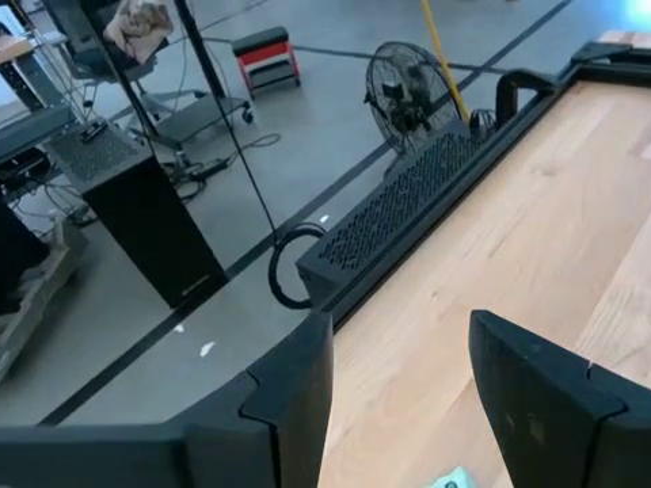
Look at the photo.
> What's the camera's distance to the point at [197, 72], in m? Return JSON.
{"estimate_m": 3.325}
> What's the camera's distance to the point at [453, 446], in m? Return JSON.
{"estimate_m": 0.276}
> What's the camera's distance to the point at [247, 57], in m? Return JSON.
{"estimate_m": 2.944}
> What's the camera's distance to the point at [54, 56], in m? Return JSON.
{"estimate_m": 2.615}
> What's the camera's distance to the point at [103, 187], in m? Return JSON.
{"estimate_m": 1.377}
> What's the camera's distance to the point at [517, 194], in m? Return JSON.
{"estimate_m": 0.438}
